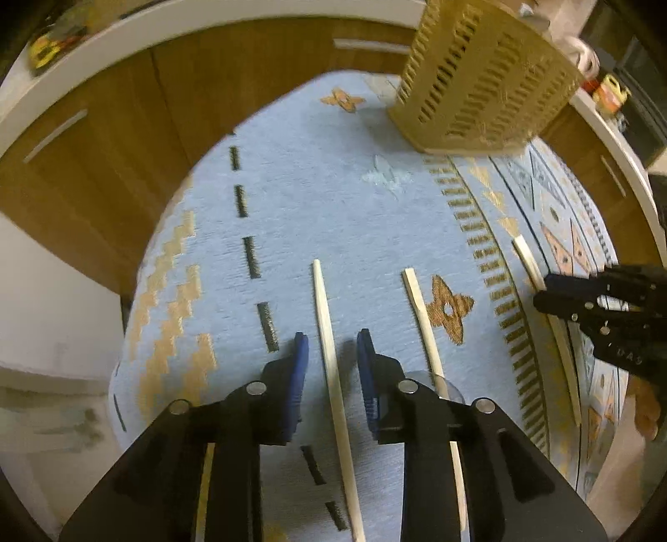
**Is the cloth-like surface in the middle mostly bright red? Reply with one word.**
No

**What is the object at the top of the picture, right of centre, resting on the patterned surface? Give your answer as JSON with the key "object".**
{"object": "yellowish plastic basket with slots"}

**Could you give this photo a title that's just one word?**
Chopsticks

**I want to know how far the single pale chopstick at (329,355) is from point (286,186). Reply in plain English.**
From the single pale chopstick at (329,355) to point (286,186) it is 109 mm.

